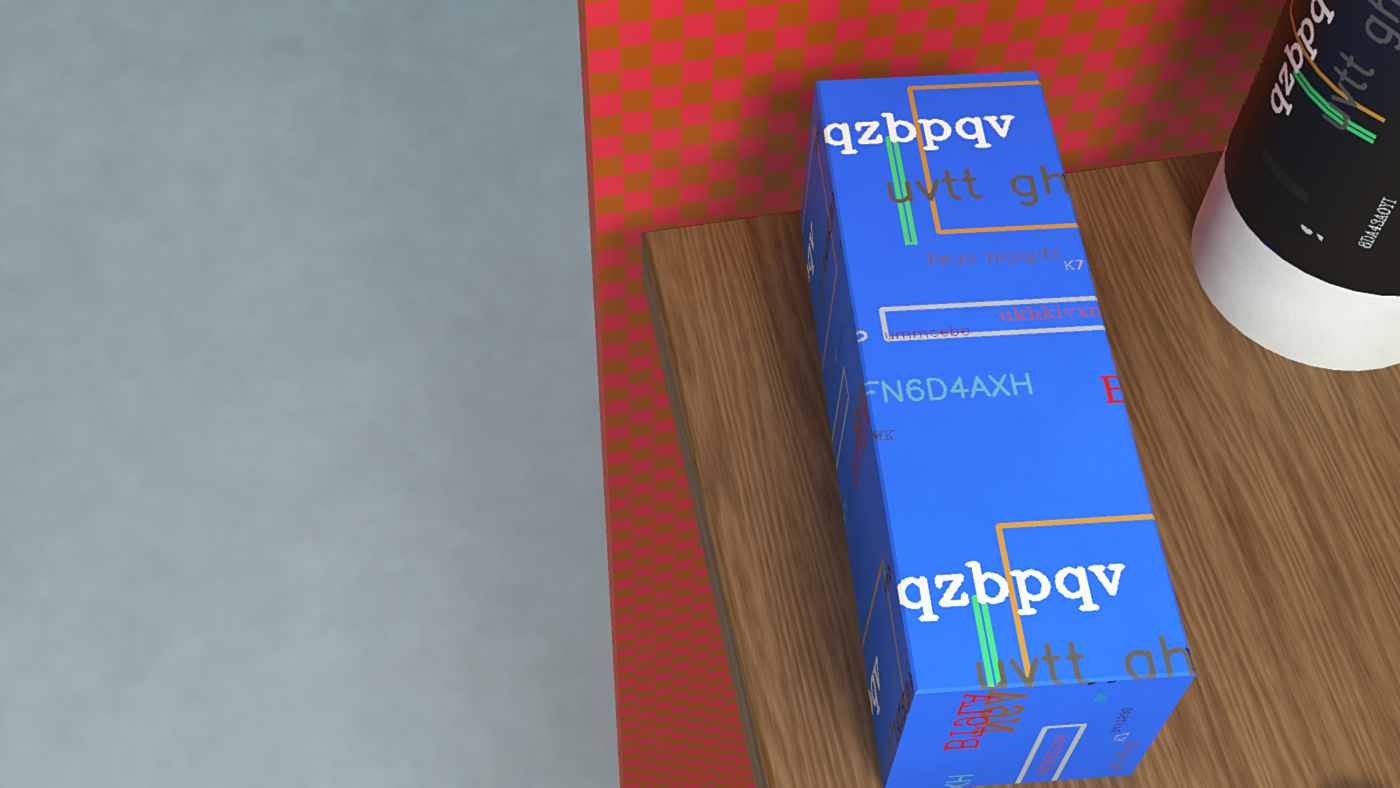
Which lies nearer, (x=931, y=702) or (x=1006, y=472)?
(x=931, y=702)

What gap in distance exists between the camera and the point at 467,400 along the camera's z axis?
1494 millimetres

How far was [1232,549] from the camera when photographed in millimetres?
503

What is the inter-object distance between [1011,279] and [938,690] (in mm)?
127

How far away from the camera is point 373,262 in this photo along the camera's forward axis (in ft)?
5.175

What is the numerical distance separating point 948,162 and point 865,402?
87 mm

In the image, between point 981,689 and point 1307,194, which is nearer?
point 981,689

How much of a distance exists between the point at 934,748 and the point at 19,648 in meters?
1.110

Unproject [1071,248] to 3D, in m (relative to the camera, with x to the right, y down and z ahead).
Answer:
(0.106, -0.041, 0.478)

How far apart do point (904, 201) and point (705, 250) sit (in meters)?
0.095

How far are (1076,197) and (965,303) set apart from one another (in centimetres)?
13.2

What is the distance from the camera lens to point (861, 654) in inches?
18.97

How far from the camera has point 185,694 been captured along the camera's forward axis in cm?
133.5

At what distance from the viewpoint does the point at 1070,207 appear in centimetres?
48.6

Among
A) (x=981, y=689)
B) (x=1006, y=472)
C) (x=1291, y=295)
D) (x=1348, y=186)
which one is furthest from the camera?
(x=1291, y=295)

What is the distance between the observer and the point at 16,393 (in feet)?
4.884

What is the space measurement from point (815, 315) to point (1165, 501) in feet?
0.406

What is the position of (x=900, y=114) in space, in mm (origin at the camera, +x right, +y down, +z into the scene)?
(60, -84, 505)

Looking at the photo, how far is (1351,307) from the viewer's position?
0.514 meters

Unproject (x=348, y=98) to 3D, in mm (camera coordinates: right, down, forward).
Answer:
(-354, -298, 1691)

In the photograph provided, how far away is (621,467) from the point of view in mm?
780

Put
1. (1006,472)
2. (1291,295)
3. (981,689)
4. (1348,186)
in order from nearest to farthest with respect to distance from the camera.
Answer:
1. (981,689)
2. (1006,472)
3. (1348,186)
4. (1291,295)

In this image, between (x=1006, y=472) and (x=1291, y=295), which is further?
(x=1291, y=295)
